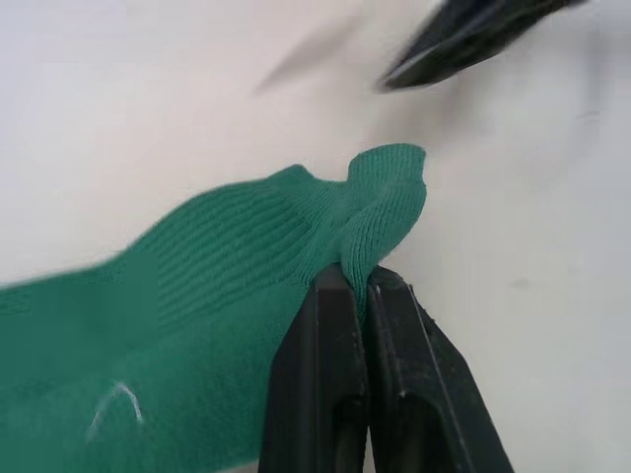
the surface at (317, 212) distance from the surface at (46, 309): 9 centimetres
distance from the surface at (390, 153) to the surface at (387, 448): 8 centimetres
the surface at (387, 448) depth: 6 centimetres
